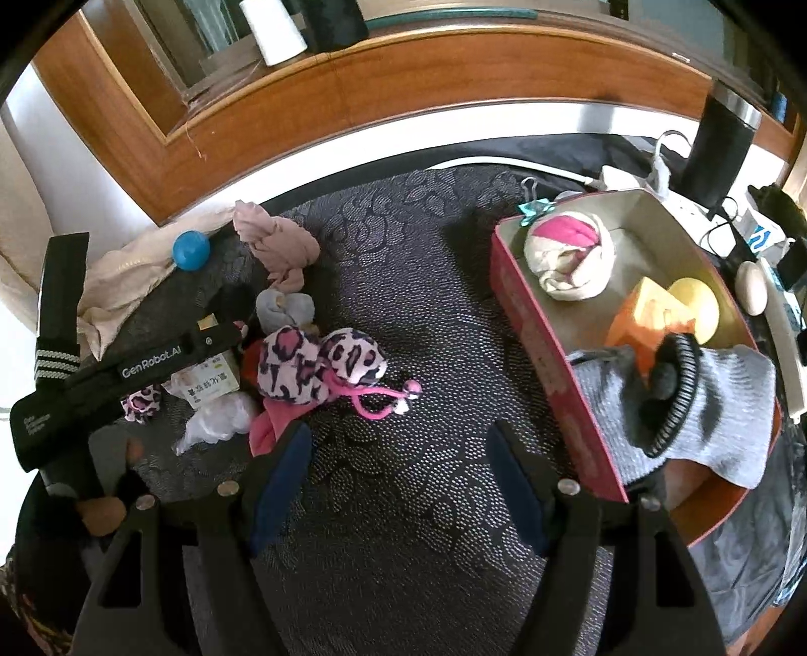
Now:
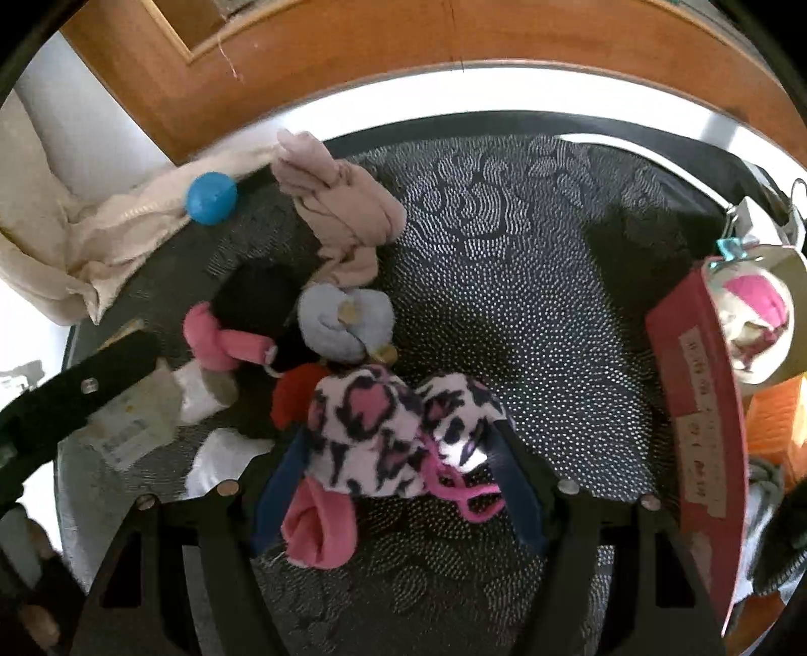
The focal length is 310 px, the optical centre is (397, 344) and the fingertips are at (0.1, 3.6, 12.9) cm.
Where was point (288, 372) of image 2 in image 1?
[251, 345]
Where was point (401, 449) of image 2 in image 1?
[309, 366]
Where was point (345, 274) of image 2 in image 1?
[283, 286]
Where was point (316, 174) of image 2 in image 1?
[261, 226]
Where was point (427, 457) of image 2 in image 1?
[326, 371]
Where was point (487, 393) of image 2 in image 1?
[365, 336]
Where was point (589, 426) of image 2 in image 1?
[449, 353]
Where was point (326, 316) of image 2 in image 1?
[270, 303]
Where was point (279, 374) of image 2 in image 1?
[246, 350]
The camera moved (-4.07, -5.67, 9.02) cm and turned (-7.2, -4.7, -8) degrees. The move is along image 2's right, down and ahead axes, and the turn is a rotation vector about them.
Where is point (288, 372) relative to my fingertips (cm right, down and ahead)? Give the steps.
In image 1: (251, 345)
Lens distortion: small
Without the rotation = (251, 345) rotated by (7.2, 4.7, 8) degrees = (283, 288)
Parallax in y = 288 - 372 = -84 px
Pixels from centre = 288 - 344 = -56 px
Depth = (focal length × move down - pixels from centre × move ahead) / parallax = (310 × (-5.67) - (-56) × 9.02) / (-84) = (-1757.7 - (-505.12)) / (-84) = -1252.58 / (-84) = 14.9 cm
Right of the camera ≈ -5.5 cm
Down from the camera ≈ 1.4 cm
From the fingertips = (right, down, depth) - fingertips = (-5.5, 1.4, 14.9) - (0.1, 3.6, 12.9) = (-5.6, -2.2, 2.0) cm
Would closing now pinch that exact spot? no
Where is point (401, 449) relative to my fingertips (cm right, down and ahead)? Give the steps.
In image 1: (309, 366)
Lens distortion: small
Without the rotation = (309, 366) rotated by (7.2, 4.7, 8) degrees = (336, 317)
Parallax in y = 317 - 449 = -132 px
Pixels from centre = 317 - 344 = -27 px
Depth = (focal length × move down - pixels from centre × move ahead) / parallax = (310 × (-5.67) - (-27) × 9.02) / (-132) = (-1757.7 - (-243.54)) / (-132) = -1514.16 / (-132) = 11.5 cm
Right of the camera ≈ 0.2 cm
Down from the camera ≈ 4.1 cm
From the fingertips = (right, down, depth) - fingertips = (0.2, 4.1, 11.5) - (0.1, 3.6, 12.9) = (0.1, 0.5, -1.4) cm
Would closing now pinch that exact spot? yes
